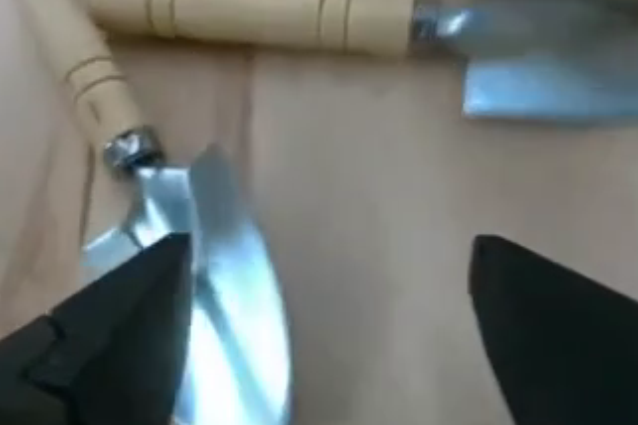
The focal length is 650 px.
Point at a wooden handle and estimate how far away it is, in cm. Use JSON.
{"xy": [205, 10], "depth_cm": 18.6}
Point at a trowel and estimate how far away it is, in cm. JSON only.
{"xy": [585, 52], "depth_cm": 16.6}
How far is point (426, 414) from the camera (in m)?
0.13
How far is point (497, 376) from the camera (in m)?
0.10
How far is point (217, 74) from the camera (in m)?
0.19
